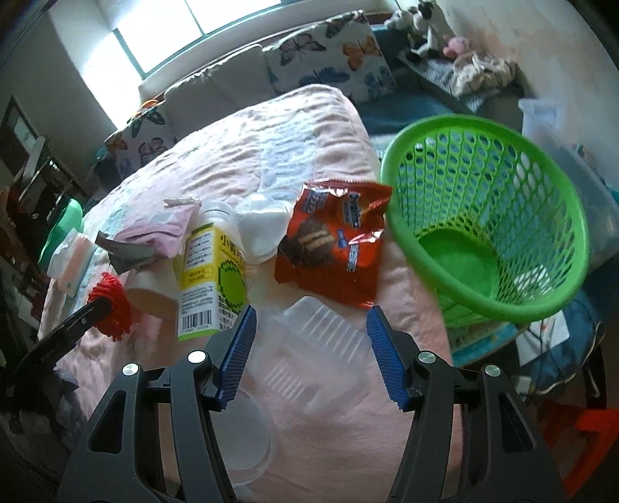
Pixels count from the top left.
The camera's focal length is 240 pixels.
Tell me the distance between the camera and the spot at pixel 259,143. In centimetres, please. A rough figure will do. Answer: 36 centimetres
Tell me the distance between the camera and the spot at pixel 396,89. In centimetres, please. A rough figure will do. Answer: 97 centimetres
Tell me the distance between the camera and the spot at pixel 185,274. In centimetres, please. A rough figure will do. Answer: 18 centimetres
